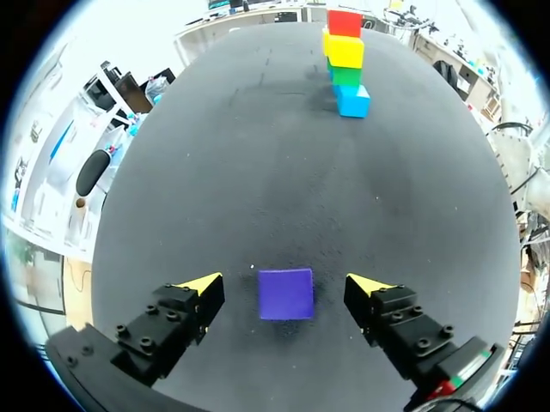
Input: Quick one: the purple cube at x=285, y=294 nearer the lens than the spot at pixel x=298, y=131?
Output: Yes
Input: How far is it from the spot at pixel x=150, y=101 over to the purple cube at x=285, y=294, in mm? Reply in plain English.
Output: The segment joining the spot at pixel x=150, y=101 and the purple cube at x=285, y=294 has a length of 2164 millimetres.
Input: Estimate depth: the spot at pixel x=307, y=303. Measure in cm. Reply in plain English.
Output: The spot at pixel x=307, y=303 sits 9.0 centimetres from the camera.
